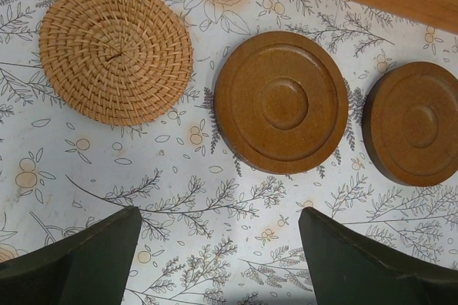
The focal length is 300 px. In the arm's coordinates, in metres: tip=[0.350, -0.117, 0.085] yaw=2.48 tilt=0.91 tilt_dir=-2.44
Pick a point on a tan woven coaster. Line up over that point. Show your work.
Tan woven coaster: pixel (115, 48)
Where the gripper would land: (194, 201)
Offset right in the image ≈ -0.055 m
Offset up in the image ≈ 0.104 m
Image right, in the arm's axes = (cos(yaw), sin(yaw)) = (cos(2.48), sin(2.48)) = (-0.789, 0.614)
Image up, in the arm's axes = (-sin(yaw), cos(yaw)) = (-0.614, -0.789)
Move = offset right · image right + offset up · image up = -0.055 · (-0.789, 0.614) + 0.104 · (-0.614, -0.789) = (-0.020, -0.116) m
Target = tip + move = (0.350, -0.117) + (-0.020, -0.116) = (0.330, -0.233) m
Distance to move = √((-0.020)² + (-0.116)²) = 0.118 m
Lined up before the move (within 0.02 m)? 0.118 ≥ 0.02, so no
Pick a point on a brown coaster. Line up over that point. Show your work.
Brown coaster: pixel (282, 102)
Where the gripper would land: (194, 201)
Offset right in the image ≈ 0.067 m
Offset up in the image ≈ 0.076 m
Image right, in the arm's axes = (cos(yaw), sin(yaw)) = (cos(2.48), sin(2.48)) = (-0.789, 0.614)
Image up, in the arm's axes = (-sin(yaw), cos(yaw)) = (-0.614, -0.789)
Move = offset right · image right + offset up · image up = 0.067 · (-0.789, 0.614) + 0.076 · (-0.614, -0.789) = (-0.100, -0.019) m
Target = tip + move = (0.350, -0.117) + (-0.100, -0.019) = (0.250, -0.136) m
Distance to move = √((-0.100)² + (-0.019)²) = 0.102 m
Lined up before the move (within 0.02 m)? 0.102 ≥ 0.02, so no
